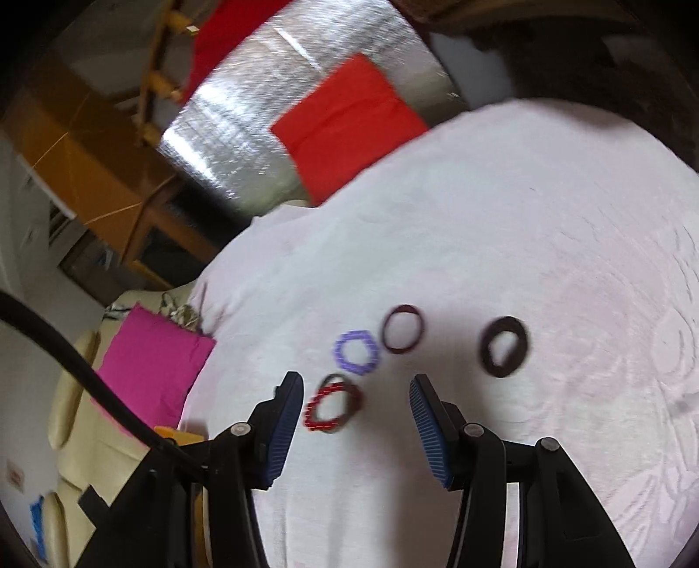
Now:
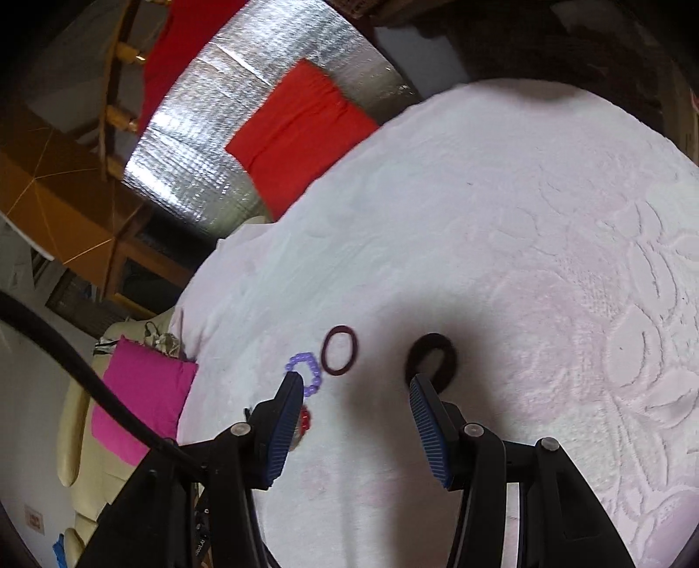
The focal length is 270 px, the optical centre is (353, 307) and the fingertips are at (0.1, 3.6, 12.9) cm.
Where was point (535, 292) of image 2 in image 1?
[595, 289]
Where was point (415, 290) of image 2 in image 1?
[486, 278]
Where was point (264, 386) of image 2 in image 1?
[302, 364]
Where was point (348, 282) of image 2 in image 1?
[412, 265]
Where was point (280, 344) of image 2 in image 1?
[328, 321]
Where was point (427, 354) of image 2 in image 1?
[498, 336]
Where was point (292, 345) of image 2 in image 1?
[343, 323]
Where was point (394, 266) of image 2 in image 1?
[462, 254]
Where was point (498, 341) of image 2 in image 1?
[564, 329]
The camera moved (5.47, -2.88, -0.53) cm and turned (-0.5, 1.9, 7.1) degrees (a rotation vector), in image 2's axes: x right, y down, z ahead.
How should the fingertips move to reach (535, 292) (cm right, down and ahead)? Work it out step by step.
In image 1: (595, 289)
Lens distortion: too large to triangulate
Depth ~ 16.1 cm
Right of the camera ~ 13.0 cm
Down from the camera ~ -1.1 cm
From the fingertips = (right, down, depth) - fingertips = (13.0, -1.1, 16.1) - (0.1, 3.6, 12.9) = (12.9, -4.7, 3.2) cm
If I closed now, would that point be between the fingertips? no
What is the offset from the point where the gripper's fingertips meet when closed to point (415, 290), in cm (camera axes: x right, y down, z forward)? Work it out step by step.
In image 1: (486, 278)
Lens distortion: too large to triangulate
Depth ~ 23.7 cm
Right of the camera = (x - centre x) * depth / focal length = (415 - 353) * 23.7 / 270 = 5.4 cm
Down from the camera = (y - centre y) * depth / focal length = (290 - 307) * 23.7 / 270 = -1.5 cm
From the fingertips = (right, down, depth) - fingertips = (5.4, -1.5, 23.7) - (0.1, 3.6, 12.9) = (5.3, -5.1, 10.8) cm
If I closed now, would that point be between the fingertips? no
